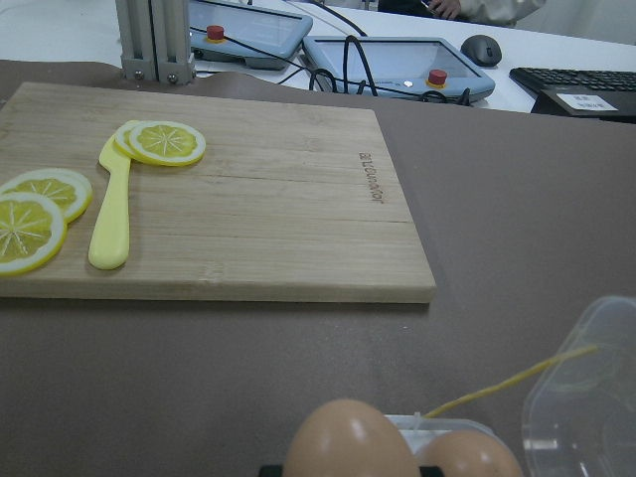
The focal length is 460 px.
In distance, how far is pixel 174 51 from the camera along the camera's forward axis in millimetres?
458

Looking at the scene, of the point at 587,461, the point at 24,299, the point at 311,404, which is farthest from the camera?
the point at 24,299

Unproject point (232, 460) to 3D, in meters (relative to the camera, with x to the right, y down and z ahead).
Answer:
(-0.041, 0.104, 0.219)

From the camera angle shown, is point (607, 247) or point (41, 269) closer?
point (41, 269)

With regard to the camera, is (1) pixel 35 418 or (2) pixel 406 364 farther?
(2) pixel 406 364

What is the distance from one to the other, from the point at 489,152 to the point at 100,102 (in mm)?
371

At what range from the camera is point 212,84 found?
0.485m

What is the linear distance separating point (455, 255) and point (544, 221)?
0.344ft

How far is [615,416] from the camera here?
18.1 centimetres

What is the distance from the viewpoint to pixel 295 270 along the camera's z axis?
0.958ft

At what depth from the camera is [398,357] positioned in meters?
0.274

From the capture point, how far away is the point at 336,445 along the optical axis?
5.59 inches

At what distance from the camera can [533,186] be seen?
17.03 inches

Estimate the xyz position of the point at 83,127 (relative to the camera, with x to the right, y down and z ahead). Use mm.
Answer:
(-191, -92, 376)

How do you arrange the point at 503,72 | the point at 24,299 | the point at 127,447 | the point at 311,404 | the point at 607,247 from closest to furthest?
the point at 127,447 → the point at 311,404 → the point at 24,299 → the point at 607,247 → the point at 503,72

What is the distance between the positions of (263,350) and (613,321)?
0.574 feet

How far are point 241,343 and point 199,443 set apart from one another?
60 millimetres

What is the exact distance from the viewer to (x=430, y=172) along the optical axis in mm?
426

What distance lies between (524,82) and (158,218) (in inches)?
31.80

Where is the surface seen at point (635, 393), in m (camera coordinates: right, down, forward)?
(0.118, 0.057, 0.171)

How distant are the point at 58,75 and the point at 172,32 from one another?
0.420 feet

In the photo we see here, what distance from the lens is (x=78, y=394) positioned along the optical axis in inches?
9.12

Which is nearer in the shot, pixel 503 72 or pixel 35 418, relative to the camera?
pixel 35 418
